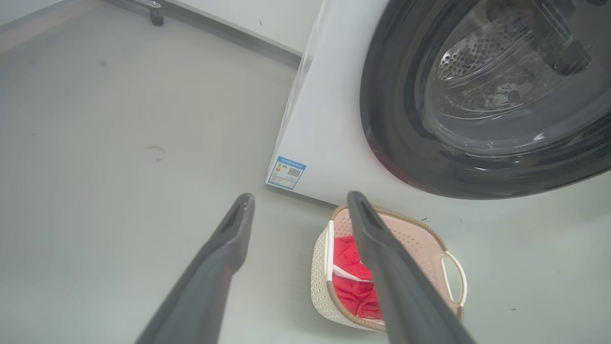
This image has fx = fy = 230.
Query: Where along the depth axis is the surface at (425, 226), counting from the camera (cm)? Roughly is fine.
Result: 55 centimetres
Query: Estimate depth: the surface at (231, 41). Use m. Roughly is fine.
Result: 1.03 metres
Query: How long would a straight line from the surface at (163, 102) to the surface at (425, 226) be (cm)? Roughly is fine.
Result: 81 centimetres
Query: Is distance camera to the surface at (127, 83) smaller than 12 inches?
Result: No
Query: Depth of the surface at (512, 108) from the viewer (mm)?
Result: 387 millimetres
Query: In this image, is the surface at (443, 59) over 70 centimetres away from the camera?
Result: No
